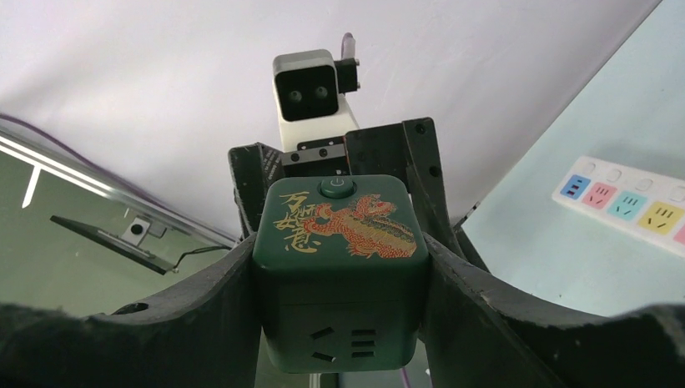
- closest between pixel <286, 91> and pixel <229, 51>: pixel <286, 91>
- sensor-to-pixel <231, 299> distance: 88 mm
- pixel <32, 68> distance from viewpoint: 654 mm
- pixel <83, 21> vs pixel <407, 139> closest: pixel <407, 139>
